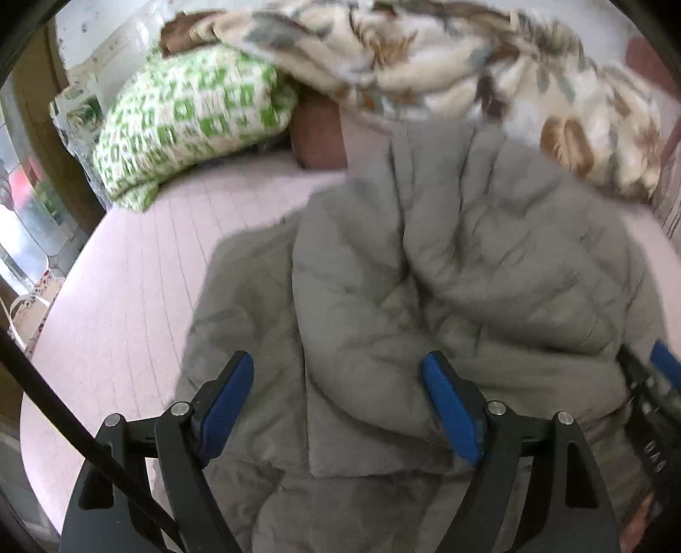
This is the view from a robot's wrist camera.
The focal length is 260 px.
The depth of the green-and-white pillow near x=187, y=123 exceeds that of the grey quilted puffer jacket near x=447, y=272 by 0.161 m.
The distance between the lens and the spot at x=349, y=339 is 0.111 m.
The range from the camera to the spot at x=387, y=442 is 0.101 m.
